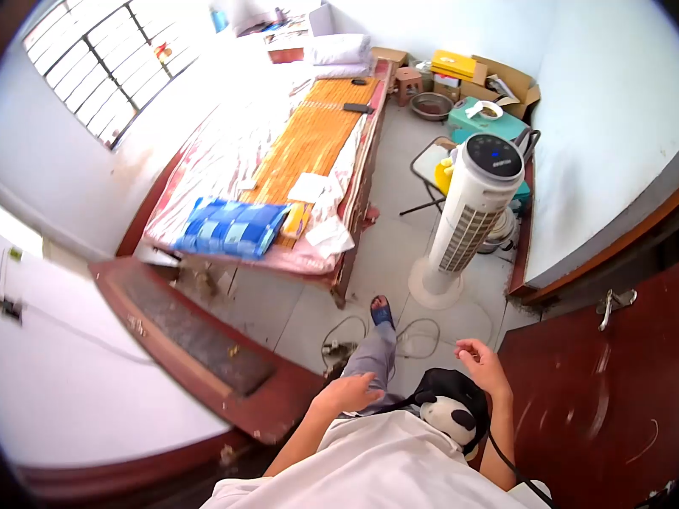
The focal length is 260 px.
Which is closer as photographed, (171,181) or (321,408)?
(321,408)

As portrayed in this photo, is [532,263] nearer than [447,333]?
Yes

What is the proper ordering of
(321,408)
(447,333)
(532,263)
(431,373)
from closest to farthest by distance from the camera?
(321,408) → (431,373) → (532,263) → (447,333)

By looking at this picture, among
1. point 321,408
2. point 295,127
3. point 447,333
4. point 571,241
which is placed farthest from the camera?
point 295,127

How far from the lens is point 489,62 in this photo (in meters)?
1.593

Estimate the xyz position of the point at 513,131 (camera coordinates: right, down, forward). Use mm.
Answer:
(1275, -922, 1460)

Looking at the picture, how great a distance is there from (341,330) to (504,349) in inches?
36.59

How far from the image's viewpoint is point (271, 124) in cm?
156.9

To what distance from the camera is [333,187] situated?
1287mm

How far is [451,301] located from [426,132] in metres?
1.401

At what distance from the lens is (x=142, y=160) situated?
71.31 inches

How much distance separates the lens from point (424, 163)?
122.2 centimetres

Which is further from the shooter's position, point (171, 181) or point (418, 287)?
point (171, 181)

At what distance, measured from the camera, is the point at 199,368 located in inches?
30.13

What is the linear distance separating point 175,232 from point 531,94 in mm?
2957

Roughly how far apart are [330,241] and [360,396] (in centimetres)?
79.0

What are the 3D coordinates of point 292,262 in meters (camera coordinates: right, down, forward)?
(-0.201, 0.035, 1.111)

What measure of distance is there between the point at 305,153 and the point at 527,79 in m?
2.173

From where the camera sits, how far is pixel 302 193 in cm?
130.7

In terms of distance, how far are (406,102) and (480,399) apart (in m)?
2.261

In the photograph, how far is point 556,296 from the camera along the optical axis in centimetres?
111.3

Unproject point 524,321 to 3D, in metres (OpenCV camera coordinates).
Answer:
(1.096, 0.398, 1.233)

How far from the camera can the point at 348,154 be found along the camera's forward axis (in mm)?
1360
